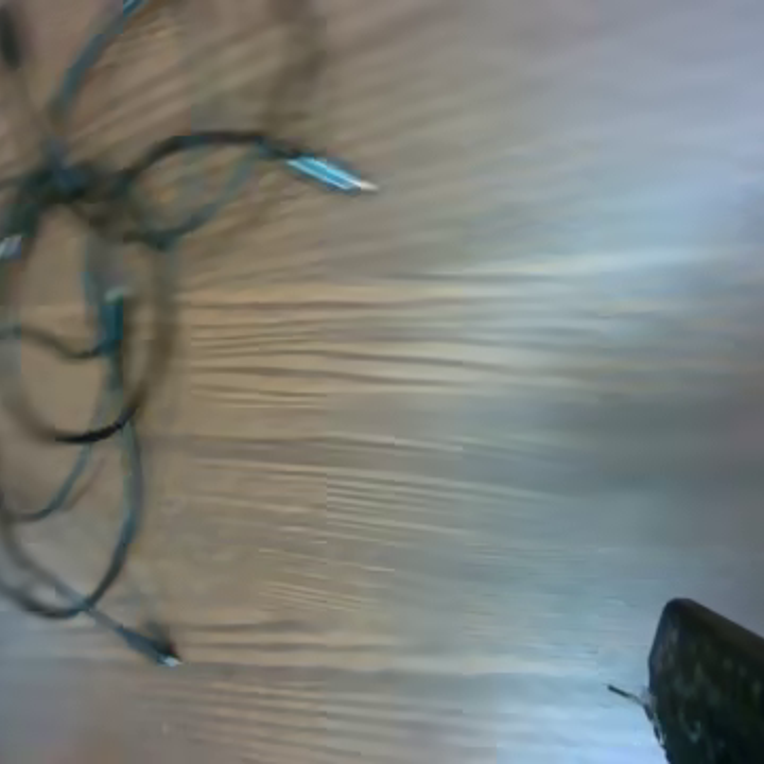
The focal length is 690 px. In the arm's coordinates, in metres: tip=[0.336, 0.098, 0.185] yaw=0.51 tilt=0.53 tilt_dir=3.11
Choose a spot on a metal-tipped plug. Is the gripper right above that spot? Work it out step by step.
Metal-tipped plug: at (323, 170)
Spot straight below the gripper: (550, 396)
Offset right in the image ≈ -0.100 m
Offset up in the image ≈ 0.090 m
Image right, in the arm's axes = (cos(yaw), sin(yaw)) = (cos(0.51), sin(0.51)) = (0.873, 0.488)
Image up, in the arm's axes = (-sin(yaw), cos(yaw)) = (-0.488, 0.873)
Move = offset right * image right + offset up * image up = -0.100 * (0.873, 0.488) + 0.090 * (-0.488, 0.873) = (-0.131, 0.030) m
New position = tip + move = (0.336, 0.098) + (-0.131, 0.030) = (0.205, 0.128) m
Distance to move = sqrt((-0.131)^2 + 0.030^2) = 0.134 m
Lined up (within 0.02 m)? 0.134 >= 0.02, so no
